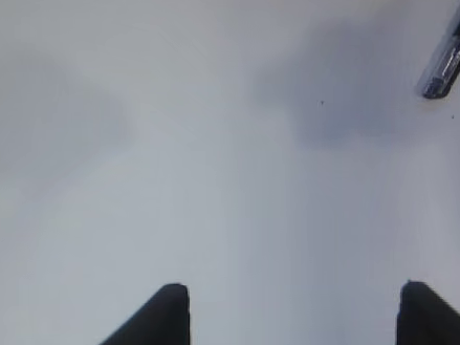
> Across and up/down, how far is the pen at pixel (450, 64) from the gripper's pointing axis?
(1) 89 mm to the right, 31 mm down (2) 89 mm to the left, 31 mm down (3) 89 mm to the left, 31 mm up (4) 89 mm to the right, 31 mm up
(4) 89 mm to the right, 31 mm up
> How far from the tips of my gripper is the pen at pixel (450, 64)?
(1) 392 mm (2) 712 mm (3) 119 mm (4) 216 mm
(4) 216 mm
